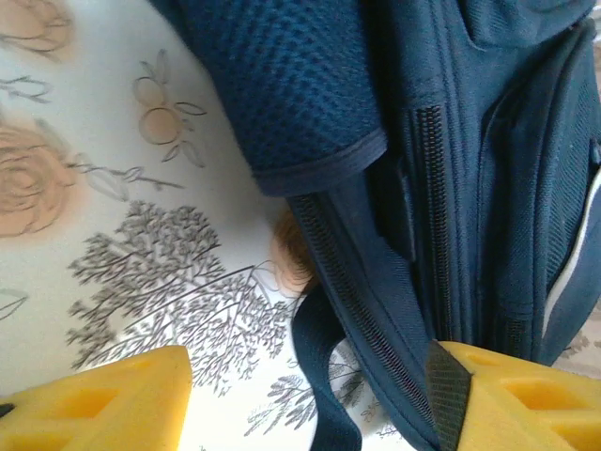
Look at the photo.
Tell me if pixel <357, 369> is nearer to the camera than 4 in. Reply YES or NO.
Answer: NO
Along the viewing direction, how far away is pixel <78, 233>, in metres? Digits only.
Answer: 0.095
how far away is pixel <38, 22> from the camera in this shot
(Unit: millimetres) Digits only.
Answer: 88
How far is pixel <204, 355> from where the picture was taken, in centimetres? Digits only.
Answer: 12.4
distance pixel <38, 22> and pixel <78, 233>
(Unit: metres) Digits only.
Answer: 0.052
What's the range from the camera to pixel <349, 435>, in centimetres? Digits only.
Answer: 17.3
